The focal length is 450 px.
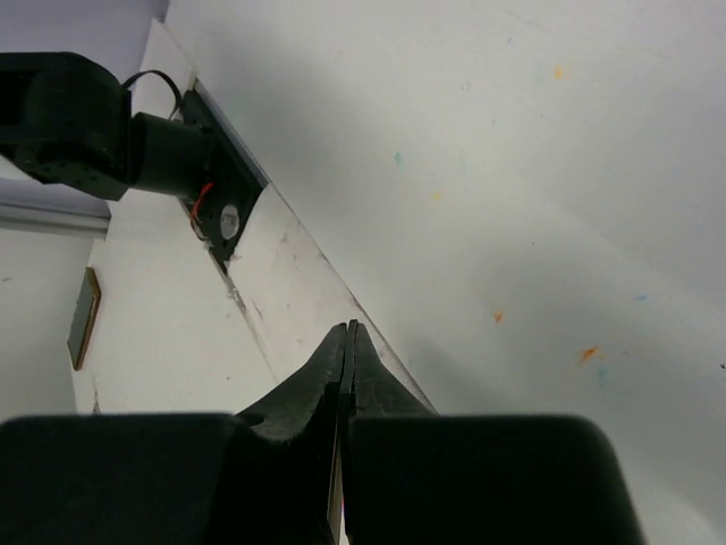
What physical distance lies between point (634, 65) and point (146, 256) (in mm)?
534

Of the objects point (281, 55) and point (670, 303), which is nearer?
point (670, 303)

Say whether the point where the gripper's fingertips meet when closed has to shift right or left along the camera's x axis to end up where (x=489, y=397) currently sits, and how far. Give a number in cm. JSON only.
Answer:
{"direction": "right", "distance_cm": 5.7}

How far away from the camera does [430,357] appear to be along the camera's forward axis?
0.695 feet

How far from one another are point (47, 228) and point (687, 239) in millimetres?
734

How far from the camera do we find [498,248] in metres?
0.19

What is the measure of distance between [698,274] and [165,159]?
34.7 centimetres

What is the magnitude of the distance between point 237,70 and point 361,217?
0.746 feet

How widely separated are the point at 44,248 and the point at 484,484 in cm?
80.7

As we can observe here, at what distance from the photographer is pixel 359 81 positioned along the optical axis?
0.27 m

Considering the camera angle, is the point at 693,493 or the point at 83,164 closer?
the point at 693,493

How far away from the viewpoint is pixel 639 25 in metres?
0.15

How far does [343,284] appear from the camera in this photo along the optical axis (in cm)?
26.1

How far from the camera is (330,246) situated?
0.28 m

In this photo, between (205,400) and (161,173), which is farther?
(205,400)

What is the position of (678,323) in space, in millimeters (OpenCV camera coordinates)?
(99, 15, 140)

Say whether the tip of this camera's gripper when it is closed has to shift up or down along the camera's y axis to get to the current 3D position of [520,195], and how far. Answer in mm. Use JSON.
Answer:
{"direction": "up", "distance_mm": 52}

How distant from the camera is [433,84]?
222 mm

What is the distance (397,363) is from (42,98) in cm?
28.0

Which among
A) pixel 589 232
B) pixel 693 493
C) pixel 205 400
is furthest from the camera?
pixel 205 400

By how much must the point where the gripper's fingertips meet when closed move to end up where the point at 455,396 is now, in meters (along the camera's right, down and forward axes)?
(0.045, 0.035, 0.051)

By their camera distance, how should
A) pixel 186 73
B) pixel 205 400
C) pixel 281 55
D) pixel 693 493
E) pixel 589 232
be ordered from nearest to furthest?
pixel 693 493 → pixel 589 232 → pixel 281 55 → pixel 205 400 → pixel 186 73

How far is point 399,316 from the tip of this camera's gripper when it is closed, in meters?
0.08

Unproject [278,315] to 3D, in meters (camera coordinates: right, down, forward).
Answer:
(-0.060, 0.027, 0.312)

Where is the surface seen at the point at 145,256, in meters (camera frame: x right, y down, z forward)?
(-0.270, -0.024, 0.548)

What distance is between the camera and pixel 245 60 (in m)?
0.38

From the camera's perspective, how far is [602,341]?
0.16 m
